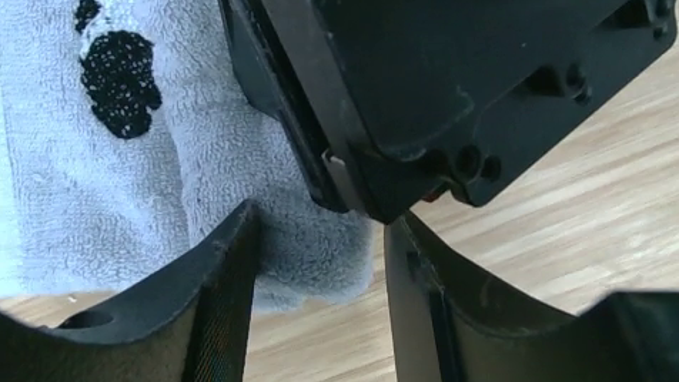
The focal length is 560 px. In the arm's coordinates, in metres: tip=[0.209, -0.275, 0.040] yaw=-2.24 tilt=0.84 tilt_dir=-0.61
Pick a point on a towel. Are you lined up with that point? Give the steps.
Towel: pixel (90, 110)
Spot straight below the gripper: (332, 201)
Offset right in the image: about -0.068 m
Offset up in the image: about 0.029 m
Image right, in the arm's axes = (cos(yaw), sin(yaw)) = (cos(-2.24), sin(-2.24)) = (-0.620, -0.784)
Image up, in the arm's axes = (-sin(yaw), cos(yaw)) = (0.784, -0.620)
Move = offset right * image right + offset up * image up = -0.068 * (-0.620, -0.784) + 0.029 * (0.784, -0.620) = (0.065, 0.035) m
Target = tip + move = (0.209, -0.275) + (0.065, 0.035) = (0.274, -0.240) m
Length of the move = sqrt(0.065^2 + 0.035^2) = 0.074 m
Lined up (within 0.02 m)? 0.074 >= 0.02, so no
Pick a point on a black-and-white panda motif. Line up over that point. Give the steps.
Black-and-white panda motif: pixel (116, 56)
Spot straight below the gripper: (332, 201)
Offset right in the image: about -0.060 m
Offset up in the image: about 0.044 m
Image right, in the arm's axes = (cos(yaw), sin(yaw)) = (cos(-2.24), sin(-2.24)) = (-0.620, -0.784)
Image up, in the arm's axes = (-sin(yaw), cos(yaw)) = (0.784, -0.620)
Move = offset right * image right + offset up * image up = -0.060 * (-0.620, -0.784) + 0.044 * (0.784, -0.620) = (0.072, 0.020) m
Target = tip + move = (0.209, -0.275) + (0.072, 0.020) = (0.281, -0.255) m
Length of the move = sqrt(0.072^2 + 0.020^2) = 0.075 m
Lined up to begin with (within 0.02 m)? 0.075 >= 0.02, so no
